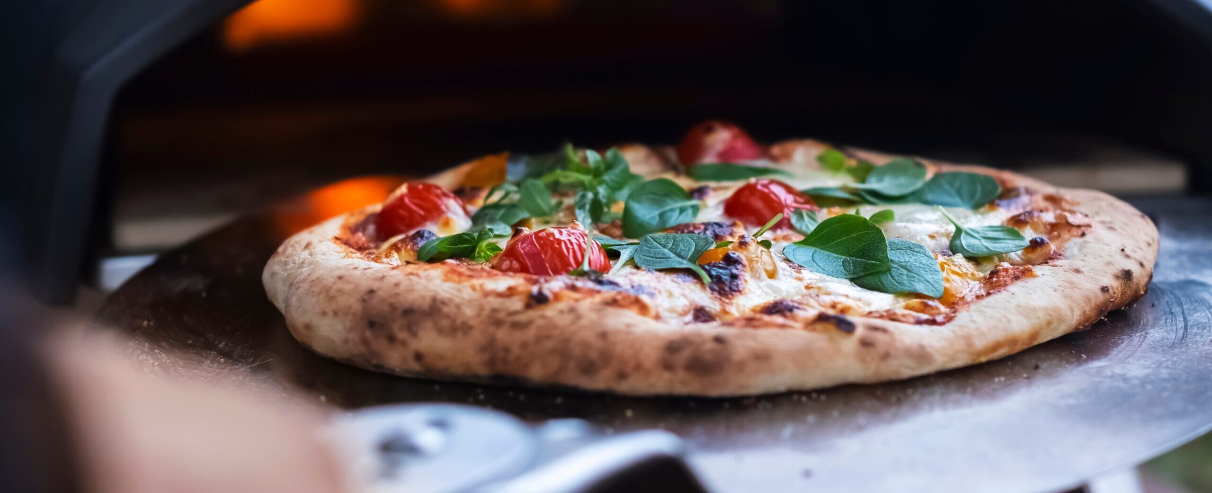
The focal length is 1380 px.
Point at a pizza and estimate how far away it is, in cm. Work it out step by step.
Position in the image: (706, 266)
Endpoints: (263, 279), (1154, 255)
Apparent size = √((1154 − 263)² + (279 − 255)²) = 891 px
True size ≈ 29.1 cm
Distance from the camera = focal length × true size / apparent size = 1380 × 29.1 / 891 = 45.1 cm
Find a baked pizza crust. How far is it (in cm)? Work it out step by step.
Position in the image: (675, 354)
Endpoints: (288, 324), (1142, 293)
Apparent size = √((1142 − 288)² + (324 − 293)²) = 855 px
True size ≈ 25.5 cm
Distance from the camera = focal length × true size / apparent size = 1380 × 25.5 / 855 = 41.2 cm
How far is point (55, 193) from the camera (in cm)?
50.2
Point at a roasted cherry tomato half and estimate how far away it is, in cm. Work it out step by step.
Position in the image: (550, 252)
Endpoints: (497, 255), (605, 251)
Apparent size = √((605 − 497)² + (255 − 251)²) = 108 px
True size ≈ 3.5 cm
Distance from the camera = focal length × true size / apparent size = 1380 × 3.5 / 108 = 44.7 cm
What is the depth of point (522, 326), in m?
0.406
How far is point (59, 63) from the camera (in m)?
0.491
